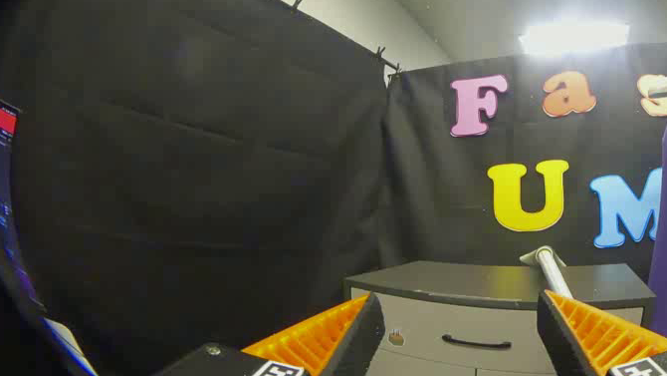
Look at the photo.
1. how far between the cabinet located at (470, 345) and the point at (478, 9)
288.8 centimetres
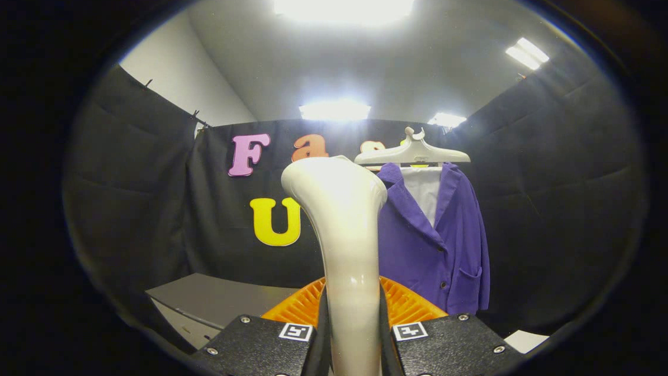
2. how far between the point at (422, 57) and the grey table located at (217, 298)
276.5 centimetres
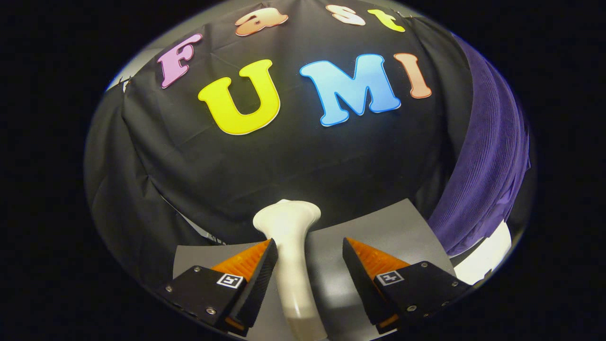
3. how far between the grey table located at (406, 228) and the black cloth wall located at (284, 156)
52.8 centimetres
